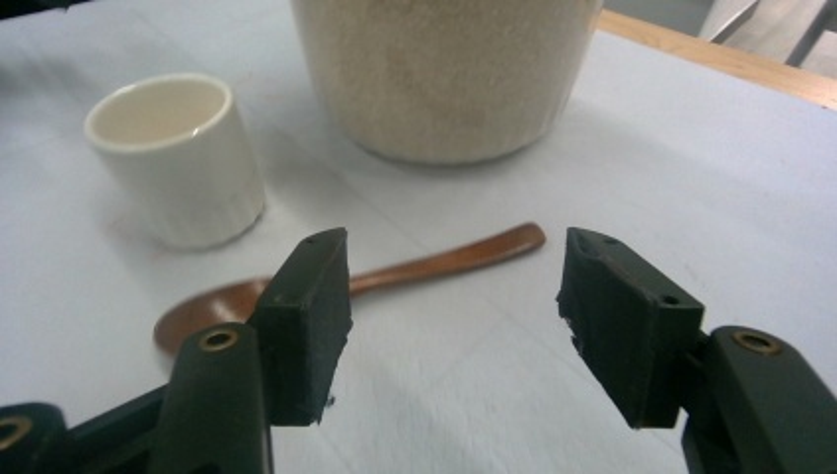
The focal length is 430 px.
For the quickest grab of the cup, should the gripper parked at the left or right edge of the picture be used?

Left

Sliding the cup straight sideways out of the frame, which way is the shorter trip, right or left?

Left

